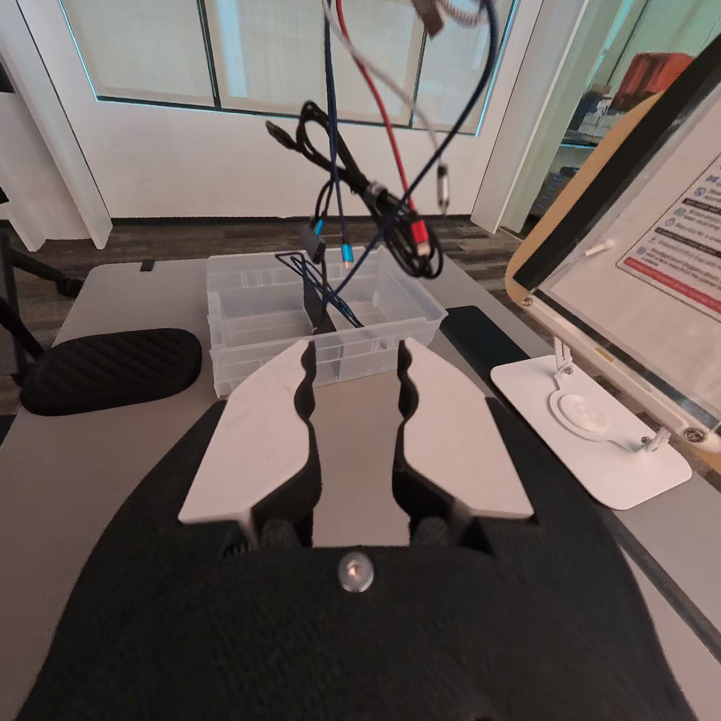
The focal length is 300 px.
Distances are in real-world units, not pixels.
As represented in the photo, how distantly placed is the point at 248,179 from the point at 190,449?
114.87 inches

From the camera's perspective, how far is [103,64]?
6.035ft

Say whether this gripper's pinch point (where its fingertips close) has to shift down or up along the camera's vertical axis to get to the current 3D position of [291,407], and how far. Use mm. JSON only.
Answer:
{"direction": "down", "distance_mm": 21}

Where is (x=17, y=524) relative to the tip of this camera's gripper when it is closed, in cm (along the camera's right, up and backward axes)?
(-30.0, -15.1, -12.1)

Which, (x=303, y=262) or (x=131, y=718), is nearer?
(x=131, y=718)

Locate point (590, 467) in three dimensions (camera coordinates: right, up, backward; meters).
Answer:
(0.279, -0.129, -0.366)

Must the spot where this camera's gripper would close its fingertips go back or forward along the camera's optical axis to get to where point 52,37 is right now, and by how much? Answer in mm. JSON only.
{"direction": "forward", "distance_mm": 1541}

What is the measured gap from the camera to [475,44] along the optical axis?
2449 mm

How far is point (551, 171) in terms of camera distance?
10.199 feet

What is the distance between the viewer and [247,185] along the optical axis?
2466mm

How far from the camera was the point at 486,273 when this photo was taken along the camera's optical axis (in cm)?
243.6

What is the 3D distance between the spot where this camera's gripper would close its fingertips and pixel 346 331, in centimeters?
20.7

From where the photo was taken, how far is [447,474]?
0.07 metres

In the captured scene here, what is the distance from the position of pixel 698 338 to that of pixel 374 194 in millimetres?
300

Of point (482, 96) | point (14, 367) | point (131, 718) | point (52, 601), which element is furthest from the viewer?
point (482, 96)

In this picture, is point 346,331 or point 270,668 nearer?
point 270,668

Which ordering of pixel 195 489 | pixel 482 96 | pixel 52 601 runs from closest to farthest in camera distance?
pixel 195 489, pixel 52 601, pixel 482 96

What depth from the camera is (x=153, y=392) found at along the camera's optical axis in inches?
14.49

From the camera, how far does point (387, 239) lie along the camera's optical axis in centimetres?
25.1

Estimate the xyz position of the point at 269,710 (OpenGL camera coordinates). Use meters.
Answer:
(-0.011, -0.043, -0.037)

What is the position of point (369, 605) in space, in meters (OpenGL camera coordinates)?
(0.001, -0.037, -0.046)

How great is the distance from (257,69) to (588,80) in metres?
2.61

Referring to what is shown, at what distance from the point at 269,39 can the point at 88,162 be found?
4.813 ft

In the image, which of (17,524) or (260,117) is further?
(260,117)

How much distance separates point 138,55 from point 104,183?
2.683 ft

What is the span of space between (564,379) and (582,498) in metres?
0.48

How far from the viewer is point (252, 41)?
6.546ft
